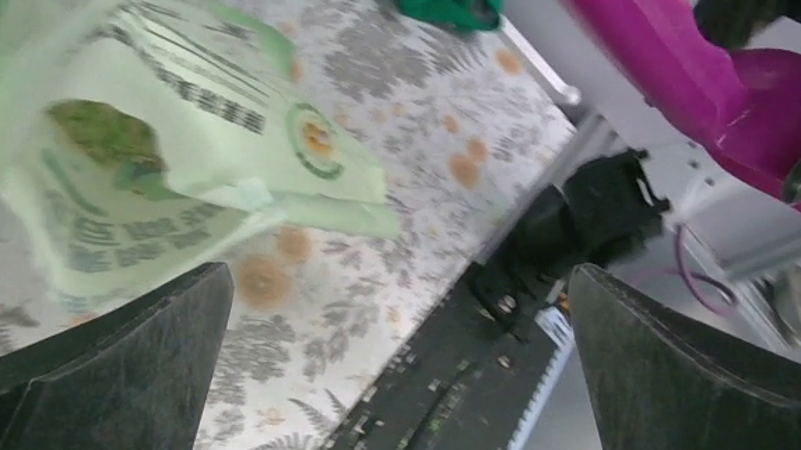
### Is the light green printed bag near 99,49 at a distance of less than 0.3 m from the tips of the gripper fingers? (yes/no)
Yes.

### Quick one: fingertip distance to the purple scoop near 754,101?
About 134 mm from the purple scoop near 754,101.

